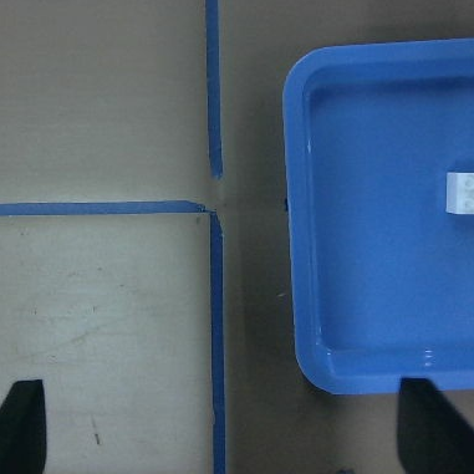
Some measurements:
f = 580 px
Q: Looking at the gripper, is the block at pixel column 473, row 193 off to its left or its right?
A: Right
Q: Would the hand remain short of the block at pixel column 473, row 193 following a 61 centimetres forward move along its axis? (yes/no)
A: No
